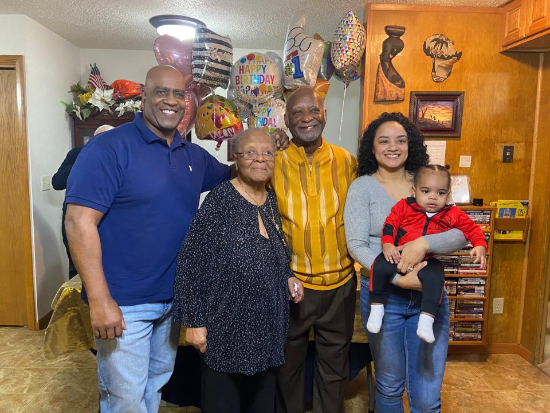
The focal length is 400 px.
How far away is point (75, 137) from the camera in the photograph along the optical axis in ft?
12.7

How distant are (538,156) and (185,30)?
2.83m

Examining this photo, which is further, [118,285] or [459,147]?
[459,147]

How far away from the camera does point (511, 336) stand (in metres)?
3.07

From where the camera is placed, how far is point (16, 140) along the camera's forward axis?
323 cm

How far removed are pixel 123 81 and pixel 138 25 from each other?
0.56m

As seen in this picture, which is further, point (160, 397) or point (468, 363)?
point (468, 363)

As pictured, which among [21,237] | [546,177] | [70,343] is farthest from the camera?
[21,237]

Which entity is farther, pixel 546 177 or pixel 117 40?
pixel 117 40

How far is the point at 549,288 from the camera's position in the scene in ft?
9.46

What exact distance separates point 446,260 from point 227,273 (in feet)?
6.53

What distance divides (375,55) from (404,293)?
1.91 m

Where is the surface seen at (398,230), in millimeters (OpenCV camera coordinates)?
(470, 93, 1510)

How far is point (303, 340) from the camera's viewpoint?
5.85ft

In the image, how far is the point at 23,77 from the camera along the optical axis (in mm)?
3154

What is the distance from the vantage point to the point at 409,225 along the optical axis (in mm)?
1493

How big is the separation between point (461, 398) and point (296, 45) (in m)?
2.31

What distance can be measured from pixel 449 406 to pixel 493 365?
77 cm

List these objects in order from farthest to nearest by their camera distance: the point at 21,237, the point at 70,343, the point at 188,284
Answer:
the point at 21,237
the point at 70,343
the point at 188,284

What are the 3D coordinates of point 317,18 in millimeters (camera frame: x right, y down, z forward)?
(336, -1476, 3121)

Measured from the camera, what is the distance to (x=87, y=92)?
372 centimetres

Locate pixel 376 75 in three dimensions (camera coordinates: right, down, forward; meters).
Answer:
(0.72, -0.93, 2.81)

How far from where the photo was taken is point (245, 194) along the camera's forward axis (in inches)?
60.6
